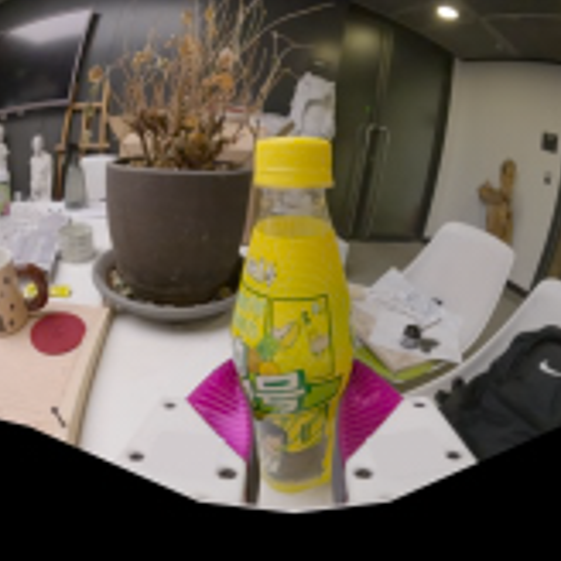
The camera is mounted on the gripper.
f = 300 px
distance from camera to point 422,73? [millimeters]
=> 2672
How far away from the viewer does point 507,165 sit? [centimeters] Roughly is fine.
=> 225
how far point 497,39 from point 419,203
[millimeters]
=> 2453
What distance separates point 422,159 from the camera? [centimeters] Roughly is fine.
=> 324
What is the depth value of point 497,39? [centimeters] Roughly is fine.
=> 167
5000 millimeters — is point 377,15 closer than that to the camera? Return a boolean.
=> True
